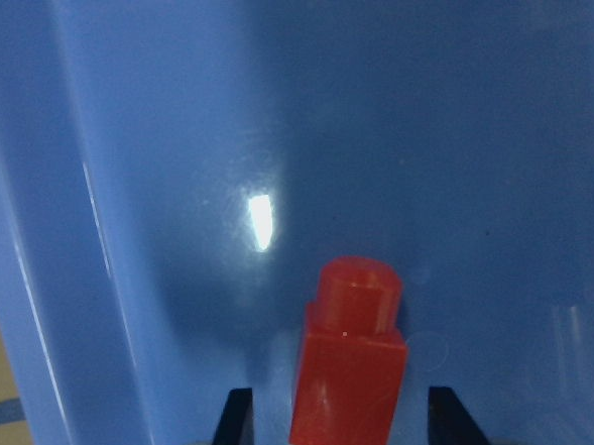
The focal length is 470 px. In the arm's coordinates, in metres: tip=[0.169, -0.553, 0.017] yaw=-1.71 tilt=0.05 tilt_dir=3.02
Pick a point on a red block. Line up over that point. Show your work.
Red block: pixel (355, 350)
Spot straight below the gripper: (339, 411)
Gap right in the image ≈ 0.004 m
Gap up in the image ≈ 0.027 m
Image right, in the arm's axes = (cos(yaw), sin(yaw)) = (cos(-1.71), sin(-1.71)) = (-0.139, -0.990)
Image up, in the arm's axes = (-sin(yaw), cos(yaw)) = (0.990, -0.139)
Move = gap right · image right + gap up · image up = 0.004 · (-0.139, -0.990) + 0.027 · (0.990, -0.139) = (0.026, -0.008) m
New position = tip + move = (0.169, -0.553) + (0.026, -0.008) = (0.195, -0.561) m
Distance to move = √(0.026² + (-0.008)²) = 0.027 m
Lined up already (within 0.02 m)? 0.027 ≥ 0.02, so no
